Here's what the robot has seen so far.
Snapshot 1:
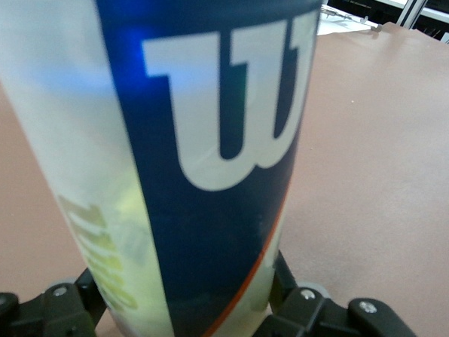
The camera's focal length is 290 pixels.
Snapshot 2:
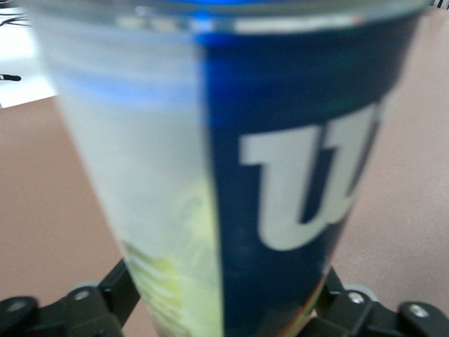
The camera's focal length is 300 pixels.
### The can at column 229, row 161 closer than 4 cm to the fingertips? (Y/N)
N

